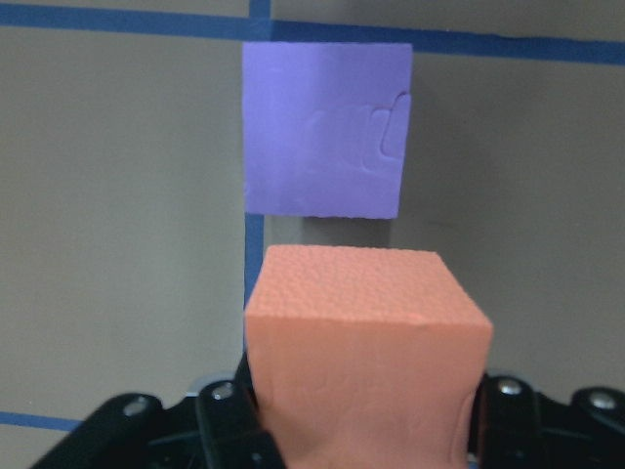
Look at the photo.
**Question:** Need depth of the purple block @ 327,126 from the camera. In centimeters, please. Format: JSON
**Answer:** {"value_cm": 16.3}

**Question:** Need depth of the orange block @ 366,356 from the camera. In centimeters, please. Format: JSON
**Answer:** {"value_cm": 10.6}

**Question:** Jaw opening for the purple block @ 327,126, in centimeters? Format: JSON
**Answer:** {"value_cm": 5.9}

